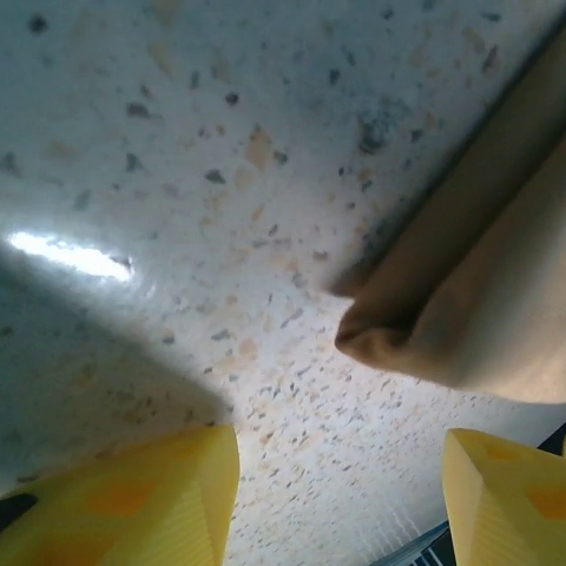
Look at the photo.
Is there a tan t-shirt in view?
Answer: yes
